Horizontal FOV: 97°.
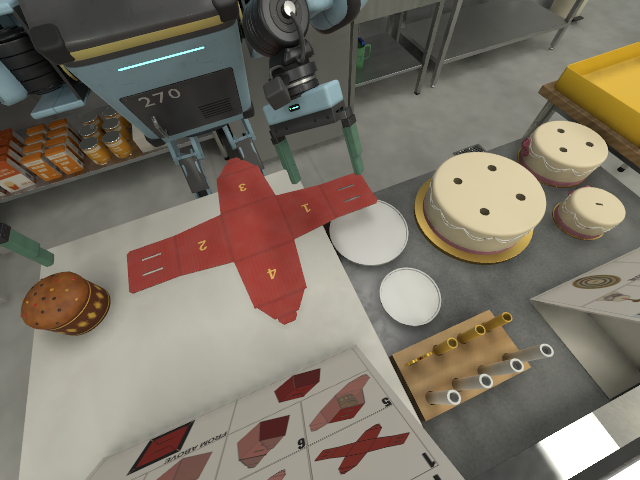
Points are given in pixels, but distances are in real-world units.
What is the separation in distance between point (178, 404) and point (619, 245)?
3.118 feet

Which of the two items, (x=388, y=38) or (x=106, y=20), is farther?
(x=388, y=38)

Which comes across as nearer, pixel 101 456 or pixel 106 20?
pixel 101 456

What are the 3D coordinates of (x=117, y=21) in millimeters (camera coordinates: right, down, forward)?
(-343, -370, 480)

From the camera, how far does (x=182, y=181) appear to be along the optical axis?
184.9 cm

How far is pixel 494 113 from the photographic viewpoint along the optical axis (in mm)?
2014

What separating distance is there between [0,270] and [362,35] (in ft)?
9.440

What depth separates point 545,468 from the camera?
88.4cm

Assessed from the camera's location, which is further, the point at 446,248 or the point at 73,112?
the point at 73,112

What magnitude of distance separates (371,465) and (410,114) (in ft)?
7.249

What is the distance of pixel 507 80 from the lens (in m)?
2.191

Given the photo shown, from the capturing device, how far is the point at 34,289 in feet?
1.568

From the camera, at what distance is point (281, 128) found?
429 mm

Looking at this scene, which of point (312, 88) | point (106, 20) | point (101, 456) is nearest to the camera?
point (312, 88)

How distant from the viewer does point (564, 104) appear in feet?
2.559

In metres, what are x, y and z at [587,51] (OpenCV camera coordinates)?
(2.193, -1.546, 2.324)

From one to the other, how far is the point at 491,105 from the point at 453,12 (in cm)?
67.1

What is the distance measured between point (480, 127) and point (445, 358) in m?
1.960

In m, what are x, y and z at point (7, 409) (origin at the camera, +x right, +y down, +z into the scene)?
(-1.367, 0.742, 1.240)

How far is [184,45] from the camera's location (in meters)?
0.559

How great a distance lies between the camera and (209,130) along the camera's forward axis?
0.998 m

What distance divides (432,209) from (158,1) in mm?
649

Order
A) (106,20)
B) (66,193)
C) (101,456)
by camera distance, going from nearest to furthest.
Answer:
1. (101,456)
2. (106,20)
3. (66,193)
